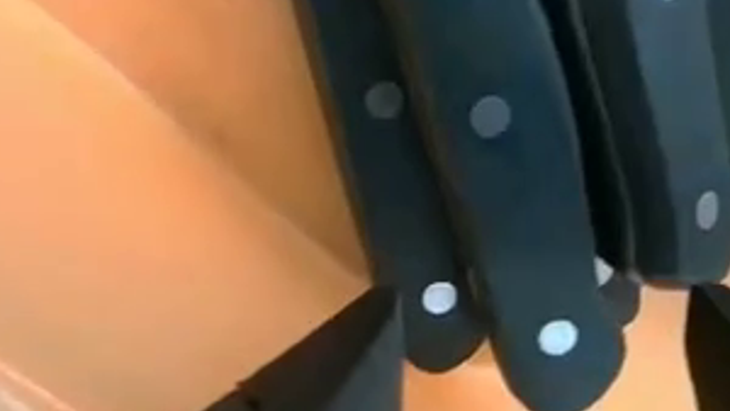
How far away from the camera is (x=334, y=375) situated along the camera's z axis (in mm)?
79

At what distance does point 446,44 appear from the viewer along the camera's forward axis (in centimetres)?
10.4

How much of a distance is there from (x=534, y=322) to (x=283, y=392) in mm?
56

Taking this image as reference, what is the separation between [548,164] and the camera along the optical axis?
111 millimetres

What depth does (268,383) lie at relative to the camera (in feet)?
0.26

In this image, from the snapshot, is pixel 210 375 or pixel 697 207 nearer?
pixel 697 207

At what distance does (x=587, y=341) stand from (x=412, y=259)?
0.03m

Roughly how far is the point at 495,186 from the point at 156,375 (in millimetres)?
84

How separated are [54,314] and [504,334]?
0.09 m

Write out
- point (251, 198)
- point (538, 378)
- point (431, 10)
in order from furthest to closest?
1. point (251, 198)
2. point (538, 378)
3. point (431, 10)

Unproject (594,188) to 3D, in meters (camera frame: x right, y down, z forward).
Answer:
(0.036, -0.003, 0.118)

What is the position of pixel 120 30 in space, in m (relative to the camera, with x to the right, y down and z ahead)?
(-0.039, -0.029, 0.136)

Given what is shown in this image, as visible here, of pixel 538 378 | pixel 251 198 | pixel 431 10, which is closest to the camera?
pixel 431 10

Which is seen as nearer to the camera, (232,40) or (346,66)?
(346,66)

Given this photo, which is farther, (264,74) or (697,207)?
(264,74)

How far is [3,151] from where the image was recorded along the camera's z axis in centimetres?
14.2

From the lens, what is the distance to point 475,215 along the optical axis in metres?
0.11

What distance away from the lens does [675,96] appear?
0.344ft

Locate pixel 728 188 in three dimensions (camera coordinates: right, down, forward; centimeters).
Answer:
(5.6, -0.3, 11.3)

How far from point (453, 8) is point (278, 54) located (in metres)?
0.04

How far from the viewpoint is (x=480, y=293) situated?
12.2 centimetres

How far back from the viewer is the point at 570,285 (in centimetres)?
11.8
